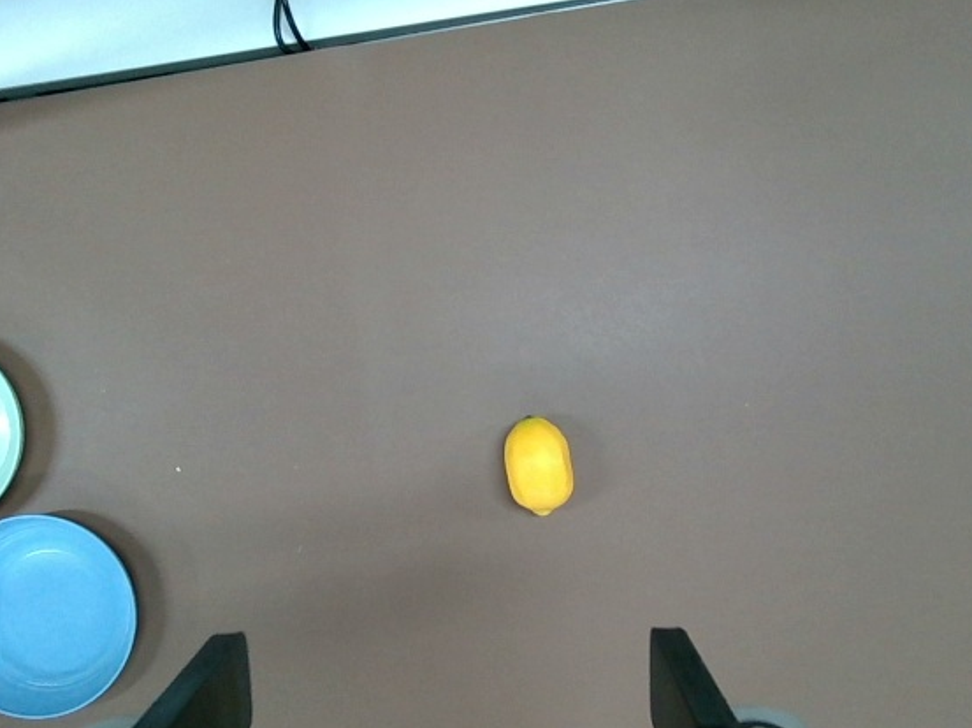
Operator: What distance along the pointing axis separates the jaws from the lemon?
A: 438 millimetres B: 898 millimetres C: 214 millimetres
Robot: A
